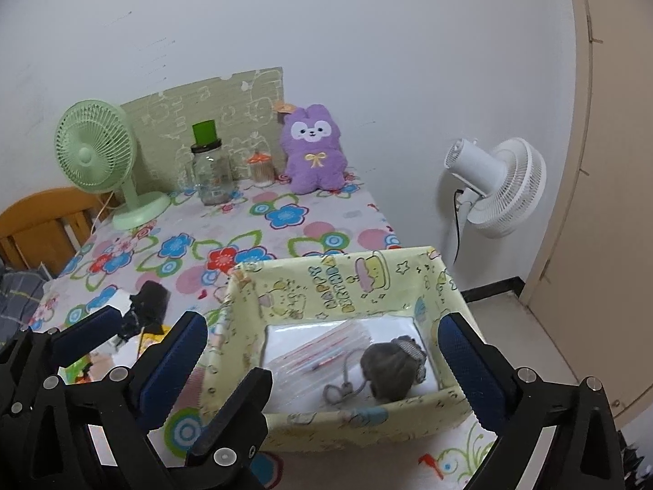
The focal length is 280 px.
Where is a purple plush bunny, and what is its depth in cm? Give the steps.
Pixel: (315, 151)
Endpoints: (285, 153), (340, 145)
Size in pixels = √((340 − 285)² + (153 − 145)²) = 56 px
True size ≈ 12.7 cm
Distance from the camera = focal length × true size ÷ size in pixels = 280 × 12.7 ÷ 56 = 63.5 cm
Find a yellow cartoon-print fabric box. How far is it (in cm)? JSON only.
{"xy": [356, 278], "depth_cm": 26.7}
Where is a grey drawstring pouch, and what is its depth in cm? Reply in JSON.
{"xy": [392, 367], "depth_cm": 21.2}
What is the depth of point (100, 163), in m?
0.42
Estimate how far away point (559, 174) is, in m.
0.83
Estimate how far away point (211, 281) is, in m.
0.39
